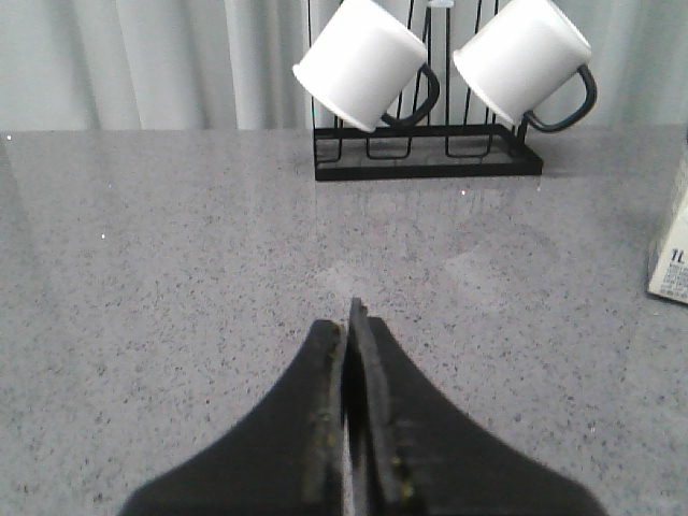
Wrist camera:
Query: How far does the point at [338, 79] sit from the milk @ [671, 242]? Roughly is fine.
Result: 27 centimeters
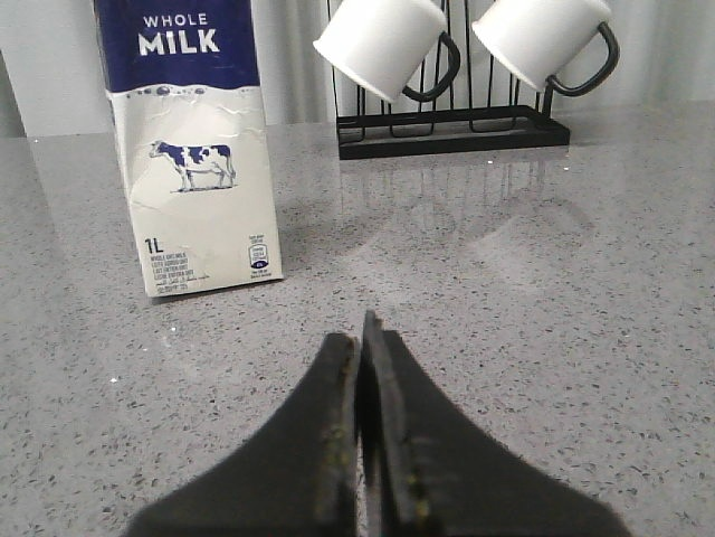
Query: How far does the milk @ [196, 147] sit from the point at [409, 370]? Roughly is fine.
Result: 22 centimeters
